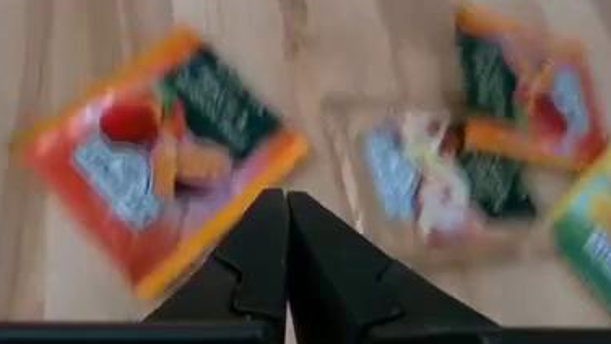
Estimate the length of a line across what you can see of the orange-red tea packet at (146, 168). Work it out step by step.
True size ~ 7.2 cm
Endpoints: (82, 225), (242, 85)
Apparent size = sqrt((242 - 82)**2 + (225 - 85)**2) = 213 px
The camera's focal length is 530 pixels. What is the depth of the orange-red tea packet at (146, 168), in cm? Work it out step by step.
Depth = focal length * true size / apparent size = 530 * 7.2 / 213 = 17.9 cm
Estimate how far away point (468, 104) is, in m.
0.204
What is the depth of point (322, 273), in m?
0.075
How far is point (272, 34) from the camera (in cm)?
21.1
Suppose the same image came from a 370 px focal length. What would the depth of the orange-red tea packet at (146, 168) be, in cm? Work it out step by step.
Depth = focal length * true size / apparent size = 370 * 7.2 / 213 = 12.5 cm
